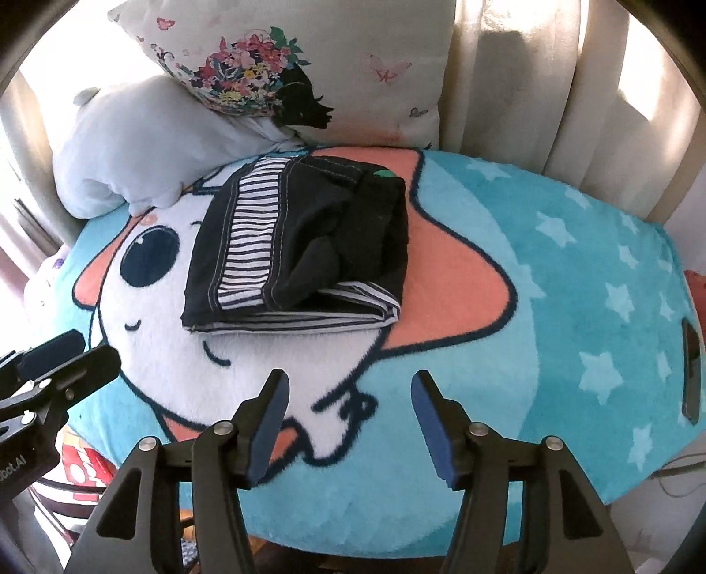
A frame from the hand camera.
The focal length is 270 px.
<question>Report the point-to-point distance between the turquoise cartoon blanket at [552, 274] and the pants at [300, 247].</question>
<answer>They're about 229 millimetres apart.</answer>
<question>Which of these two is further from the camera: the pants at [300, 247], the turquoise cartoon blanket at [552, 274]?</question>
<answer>The turquoise cartoon blanket is the farther one.</answer>
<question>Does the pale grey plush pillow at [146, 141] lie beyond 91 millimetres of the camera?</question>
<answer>yes</answer>
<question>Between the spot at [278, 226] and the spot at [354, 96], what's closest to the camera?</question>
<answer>The spot at [278, 226], by the look of it.</answer>
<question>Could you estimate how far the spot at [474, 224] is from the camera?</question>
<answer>The depth is 234 millimetres.</answer>
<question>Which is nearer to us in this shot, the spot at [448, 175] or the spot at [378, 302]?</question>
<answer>Going with the spot at [378, 302].</answer>
